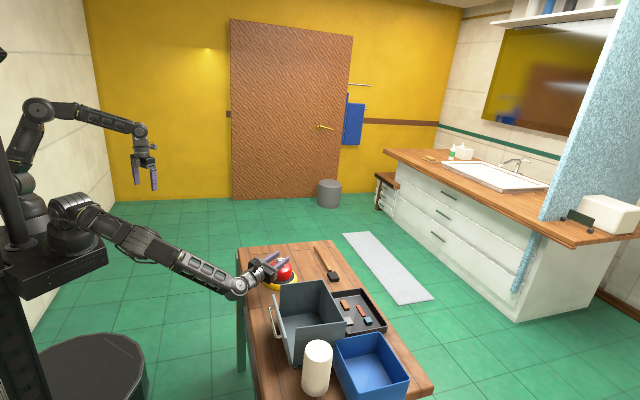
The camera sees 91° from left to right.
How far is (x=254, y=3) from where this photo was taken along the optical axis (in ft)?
11.383

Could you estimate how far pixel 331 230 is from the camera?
3604 mm

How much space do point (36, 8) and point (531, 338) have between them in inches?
165.91

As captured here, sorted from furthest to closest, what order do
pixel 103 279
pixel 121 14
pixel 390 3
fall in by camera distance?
pixel 390 3 → pixel 121 14 → pixel 103 279

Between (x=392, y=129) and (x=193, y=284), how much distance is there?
340.4 cm

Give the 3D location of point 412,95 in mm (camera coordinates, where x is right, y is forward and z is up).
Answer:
(1321, 4507, 1492)

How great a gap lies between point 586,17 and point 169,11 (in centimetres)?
396.3

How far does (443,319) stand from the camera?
94.81 inches

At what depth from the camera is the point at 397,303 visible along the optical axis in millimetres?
2507

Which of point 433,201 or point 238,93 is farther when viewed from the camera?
point 238,93

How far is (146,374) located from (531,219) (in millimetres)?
2518

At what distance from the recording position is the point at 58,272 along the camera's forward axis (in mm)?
1064

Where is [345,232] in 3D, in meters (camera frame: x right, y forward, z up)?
(0.290, 3.590, -0.370)

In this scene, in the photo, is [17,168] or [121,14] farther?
[121,14]

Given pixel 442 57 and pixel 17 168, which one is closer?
pixel 17 168

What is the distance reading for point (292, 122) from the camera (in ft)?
13.081

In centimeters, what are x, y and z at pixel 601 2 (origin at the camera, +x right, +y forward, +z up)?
(234.3, 262.7, 164.4)

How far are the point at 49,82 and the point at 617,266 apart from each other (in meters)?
4.805

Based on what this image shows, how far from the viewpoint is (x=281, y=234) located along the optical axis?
134.30 inches

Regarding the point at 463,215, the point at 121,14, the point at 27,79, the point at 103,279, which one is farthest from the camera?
the point at 121,14

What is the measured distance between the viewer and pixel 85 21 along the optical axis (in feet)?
10.099

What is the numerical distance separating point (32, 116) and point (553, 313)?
137.82 inches

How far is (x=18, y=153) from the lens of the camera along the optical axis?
119.6cm
